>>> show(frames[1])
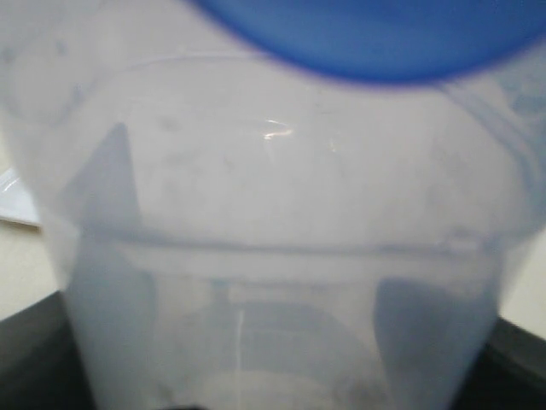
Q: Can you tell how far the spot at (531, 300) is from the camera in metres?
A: 0.248
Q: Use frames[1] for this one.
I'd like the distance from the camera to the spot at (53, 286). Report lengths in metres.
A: 0.236
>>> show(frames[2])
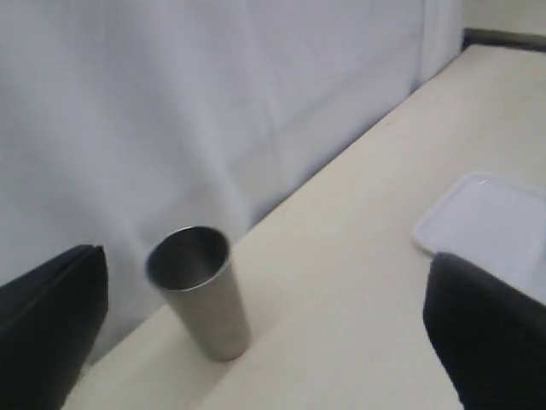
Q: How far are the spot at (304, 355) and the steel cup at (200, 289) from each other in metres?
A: 0.158
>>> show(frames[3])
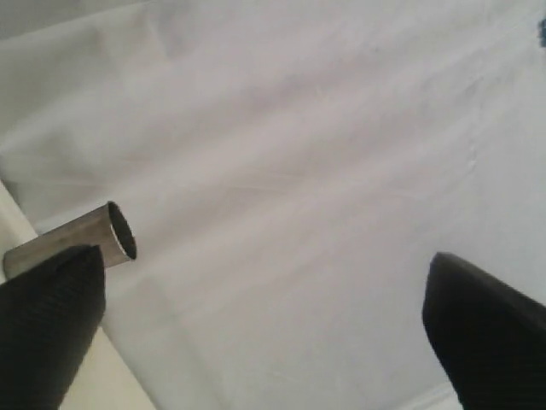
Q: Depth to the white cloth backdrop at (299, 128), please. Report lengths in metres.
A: 0.699
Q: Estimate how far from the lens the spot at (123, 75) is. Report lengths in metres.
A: 0.602
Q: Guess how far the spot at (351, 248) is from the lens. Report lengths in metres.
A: 0.818
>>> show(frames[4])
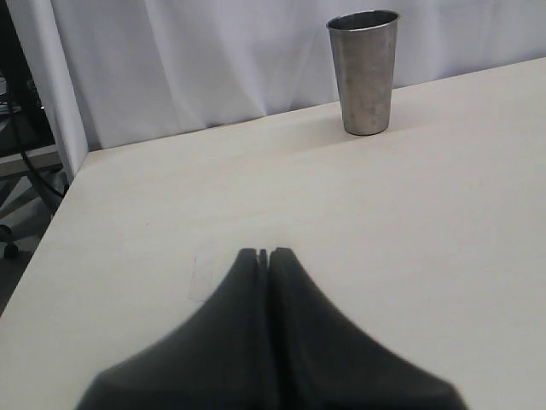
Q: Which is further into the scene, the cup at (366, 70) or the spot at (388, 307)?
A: cup at (366, 70)
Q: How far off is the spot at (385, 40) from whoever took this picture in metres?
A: 0.492
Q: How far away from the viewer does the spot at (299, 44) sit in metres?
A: 0.631
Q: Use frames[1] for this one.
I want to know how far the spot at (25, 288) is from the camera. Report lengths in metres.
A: 0.234
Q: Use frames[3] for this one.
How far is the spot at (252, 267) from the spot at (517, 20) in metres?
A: 0.661
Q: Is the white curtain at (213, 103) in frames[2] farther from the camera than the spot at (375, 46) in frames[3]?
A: no
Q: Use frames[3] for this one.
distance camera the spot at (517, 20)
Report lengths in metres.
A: 0.768
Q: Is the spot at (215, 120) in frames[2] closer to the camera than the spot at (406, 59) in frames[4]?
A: yes
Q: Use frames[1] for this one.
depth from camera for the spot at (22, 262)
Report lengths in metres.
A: 0.249
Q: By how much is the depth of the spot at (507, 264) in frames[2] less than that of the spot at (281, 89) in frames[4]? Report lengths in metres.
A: 0.147
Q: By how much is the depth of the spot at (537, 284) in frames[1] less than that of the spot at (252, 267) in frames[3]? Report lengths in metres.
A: 0.526
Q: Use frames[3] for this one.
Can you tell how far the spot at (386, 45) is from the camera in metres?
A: 0.697
